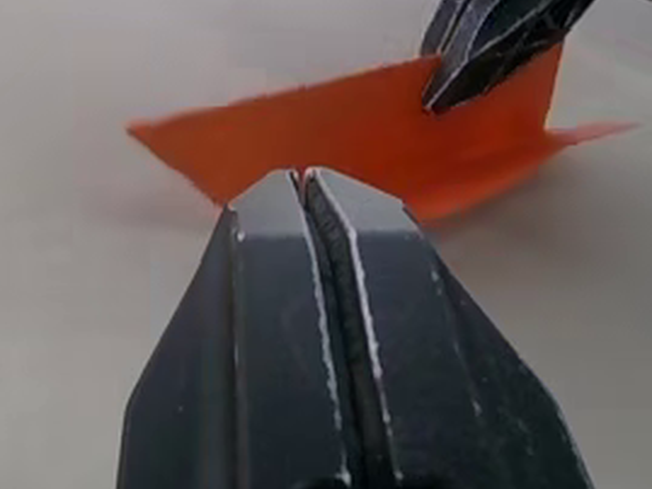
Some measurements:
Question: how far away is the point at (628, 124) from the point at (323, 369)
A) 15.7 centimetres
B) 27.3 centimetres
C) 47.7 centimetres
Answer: B

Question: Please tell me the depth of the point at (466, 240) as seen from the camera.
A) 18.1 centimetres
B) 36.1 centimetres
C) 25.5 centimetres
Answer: C

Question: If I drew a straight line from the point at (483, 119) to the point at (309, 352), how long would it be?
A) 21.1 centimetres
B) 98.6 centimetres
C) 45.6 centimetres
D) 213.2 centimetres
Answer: A

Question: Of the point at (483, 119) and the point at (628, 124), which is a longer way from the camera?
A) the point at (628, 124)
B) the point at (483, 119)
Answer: A

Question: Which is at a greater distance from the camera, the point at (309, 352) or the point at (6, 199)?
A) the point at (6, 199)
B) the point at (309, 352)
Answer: A

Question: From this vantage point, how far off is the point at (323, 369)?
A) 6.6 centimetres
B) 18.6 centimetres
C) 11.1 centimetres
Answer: A

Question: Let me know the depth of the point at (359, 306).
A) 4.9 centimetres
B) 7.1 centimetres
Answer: B

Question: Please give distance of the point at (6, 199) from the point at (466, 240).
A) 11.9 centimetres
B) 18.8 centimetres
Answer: A

